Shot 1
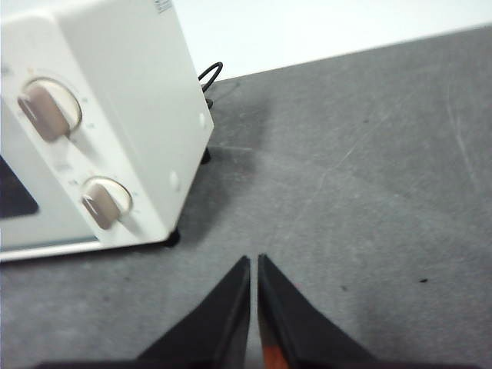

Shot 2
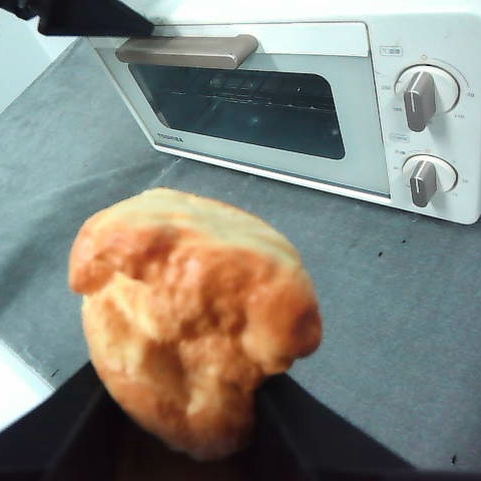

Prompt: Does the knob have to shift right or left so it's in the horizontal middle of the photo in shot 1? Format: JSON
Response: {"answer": "right"}

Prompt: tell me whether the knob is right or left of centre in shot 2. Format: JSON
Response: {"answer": "right"}

